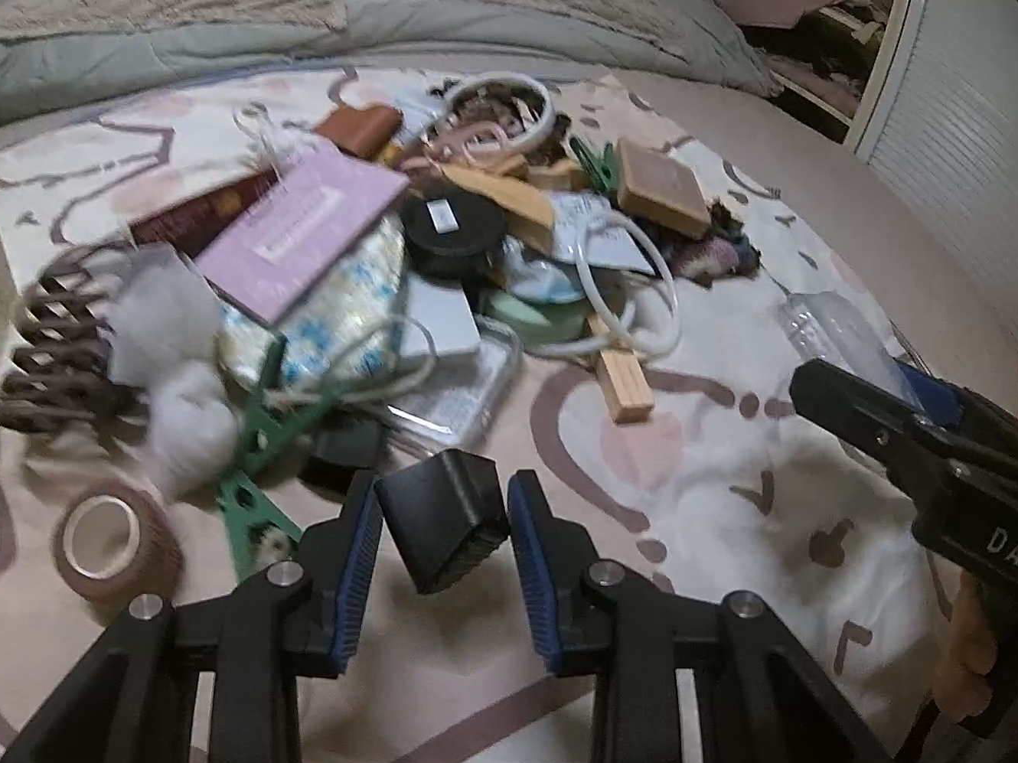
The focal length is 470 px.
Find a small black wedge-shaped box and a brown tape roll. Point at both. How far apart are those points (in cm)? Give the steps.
Small black wedge-shaped box: at (441, 517), depth ~ 10.4 cm
Brown tape roll: at (113, 544), depth ~ 11.4 cm
Gap in the image plane ~ 10.5 cm
Depth gap = 11.4 - 10.4 = 1.0 cm
Total distance = sqrt(gap in the image plane**2 + depth gap**2) = sqrt(10.5**2 + 1.0**2) = 10.5 cm
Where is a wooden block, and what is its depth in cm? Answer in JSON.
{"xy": [629, 376], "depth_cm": 20.1}
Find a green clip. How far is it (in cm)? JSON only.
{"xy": [262, 453], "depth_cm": 15.0}
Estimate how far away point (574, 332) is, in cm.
21.2
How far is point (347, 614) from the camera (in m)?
0.073
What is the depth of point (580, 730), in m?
0.105
